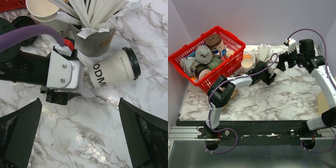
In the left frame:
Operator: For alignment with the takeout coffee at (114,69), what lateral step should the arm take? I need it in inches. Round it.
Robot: right by 3 inches
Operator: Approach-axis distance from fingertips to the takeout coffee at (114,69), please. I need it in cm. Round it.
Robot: approximately 16 centimeters
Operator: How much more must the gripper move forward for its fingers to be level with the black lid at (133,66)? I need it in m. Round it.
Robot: approximately 0.15 meters
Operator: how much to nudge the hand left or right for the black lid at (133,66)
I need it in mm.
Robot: right by 120 millimeters
